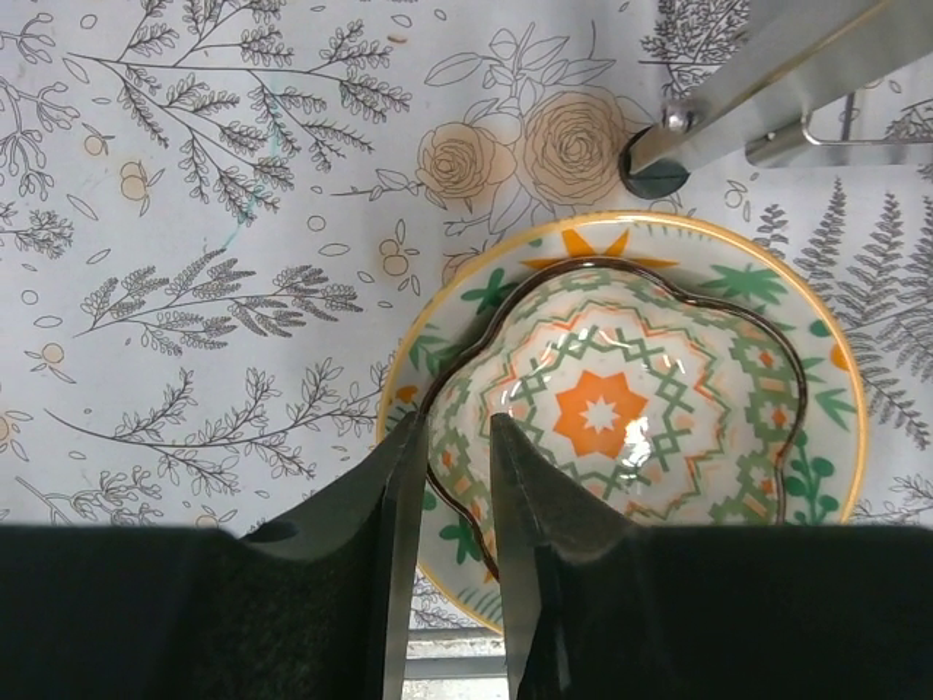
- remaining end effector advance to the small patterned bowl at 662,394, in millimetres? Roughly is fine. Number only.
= 21
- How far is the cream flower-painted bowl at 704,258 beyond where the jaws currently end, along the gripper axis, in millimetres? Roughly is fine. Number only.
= 25
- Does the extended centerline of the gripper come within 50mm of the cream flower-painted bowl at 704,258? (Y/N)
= N
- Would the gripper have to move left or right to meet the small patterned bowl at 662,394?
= right
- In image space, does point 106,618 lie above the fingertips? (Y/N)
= N
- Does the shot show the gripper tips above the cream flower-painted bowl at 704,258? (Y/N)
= N
